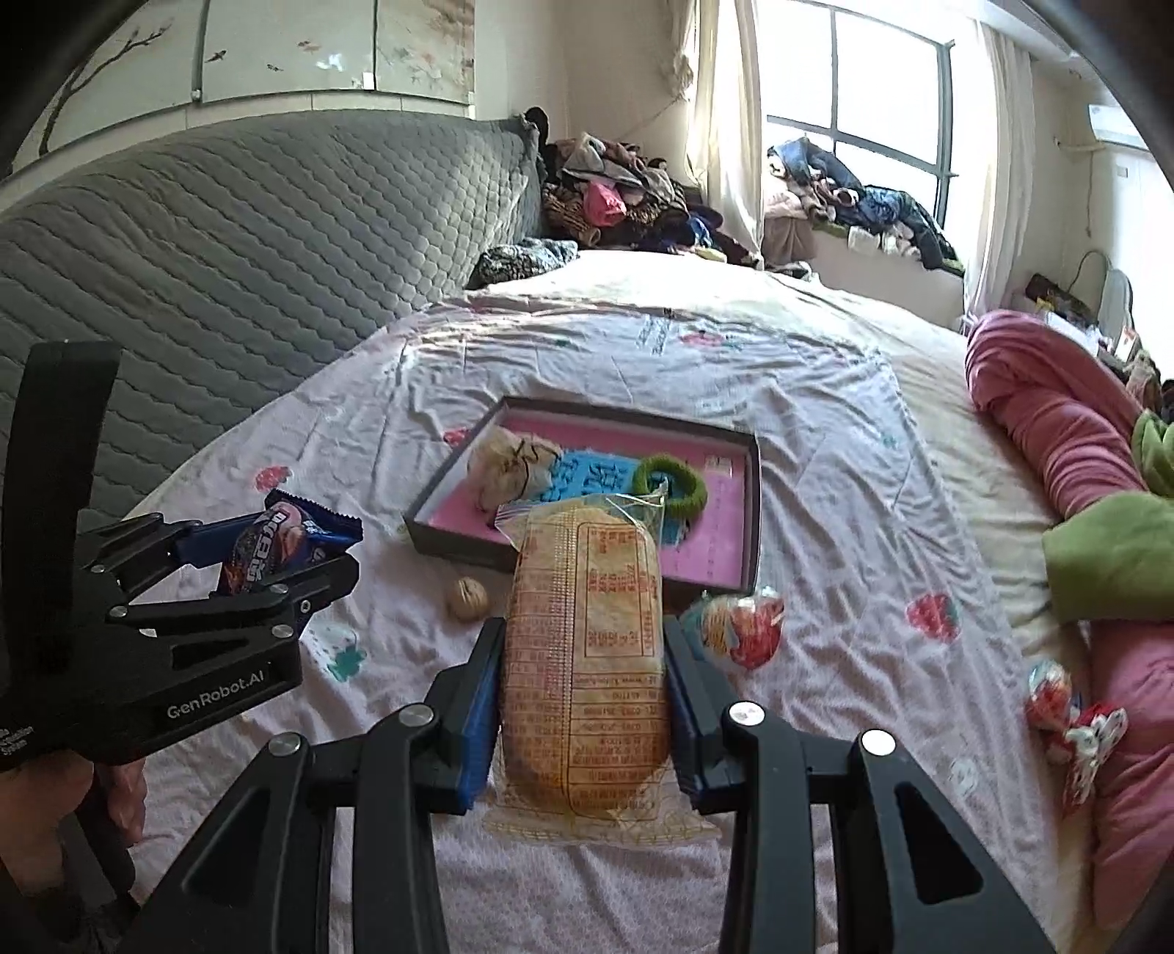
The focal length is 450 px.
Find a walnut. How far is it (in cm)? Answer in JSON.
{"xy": [468, 599], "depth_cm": 33.5}
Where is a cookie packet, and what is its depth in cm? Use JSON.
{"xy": [276, 547], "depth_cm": 15.5}
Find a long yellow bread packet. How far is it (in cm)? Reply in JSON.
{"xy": [588, 661], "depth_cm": 9.6}
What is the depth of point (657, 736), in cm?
8.5
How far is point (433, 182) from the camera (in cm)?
93.6
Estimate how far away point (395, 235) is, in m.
0.869
